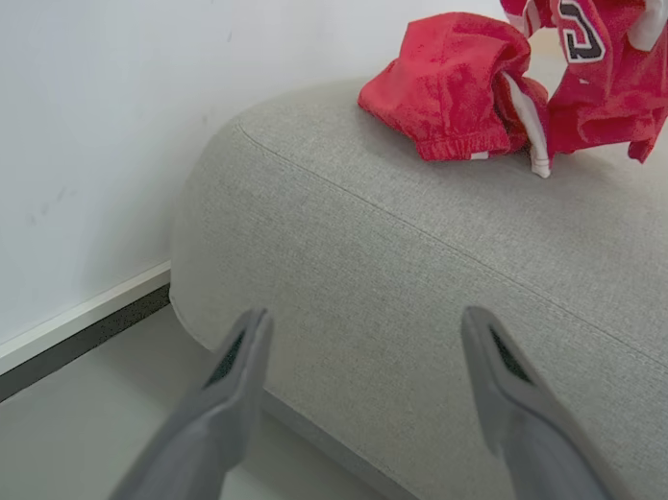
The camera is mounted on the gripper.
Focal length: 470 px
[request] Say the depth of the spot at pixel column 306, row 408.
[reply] 42.9 centimetres.
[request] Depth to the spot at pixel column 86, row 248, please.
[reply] 50.6 centimetres.
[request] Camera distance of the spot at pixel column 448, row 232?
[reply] 34.3 centimetres.
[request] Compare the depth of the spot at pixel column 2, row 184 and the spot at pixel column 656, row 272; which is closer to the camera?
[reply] The spot at pixel column 656, row 272.
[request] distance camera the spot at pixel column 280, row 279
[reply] 39.0 centimetres.
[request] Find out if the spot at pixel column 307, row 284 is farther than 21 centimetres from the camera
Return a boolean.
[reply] True
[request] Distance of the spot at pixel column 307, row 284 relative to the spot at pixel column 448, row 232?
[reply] 11.8 centimetres.
